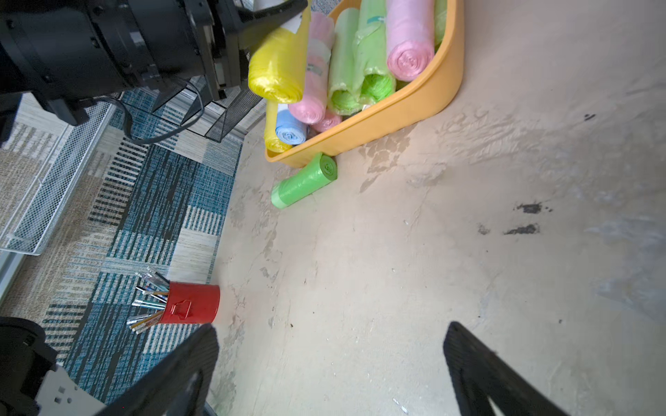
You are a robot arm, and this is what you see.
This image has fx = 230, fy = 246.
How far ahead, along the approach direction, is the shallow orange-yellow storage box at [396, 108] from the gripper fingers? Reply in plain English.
The approach depth from the fingertips to the shallow orange-yellow storage box at [396, 108] is about 21.6 cm.
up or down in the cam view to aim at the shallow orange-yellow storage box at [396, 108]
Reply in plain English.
Judging by the wrist camera, the tool tip reaches alignment with the shallow orange-yellow storage box at [396, 108] by moving up.
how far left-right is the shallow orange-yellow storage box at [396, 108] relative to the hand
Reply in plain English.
Centering the tool tip on the shallow orange-yellow storage box at [396, 108] calls for a sideways translation of 7.3 cm to the right.
